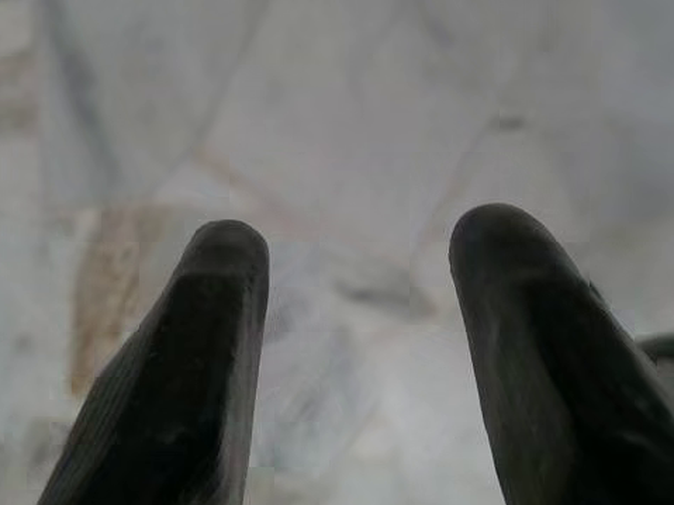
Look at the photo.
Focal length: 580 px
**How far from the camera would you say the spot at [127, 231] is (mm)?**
791

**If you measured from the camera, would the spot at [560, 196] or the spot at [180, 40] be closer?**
spot at [560, 196]

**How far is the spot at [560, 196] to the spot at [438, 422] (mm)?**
296

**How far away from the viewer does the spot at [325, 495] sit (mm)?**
724

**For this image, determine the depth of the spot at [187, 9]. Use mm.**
783

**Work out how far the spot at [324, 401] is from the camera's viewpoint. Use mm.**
717

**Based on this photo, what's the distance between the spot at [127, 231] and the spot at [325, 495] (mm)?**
437

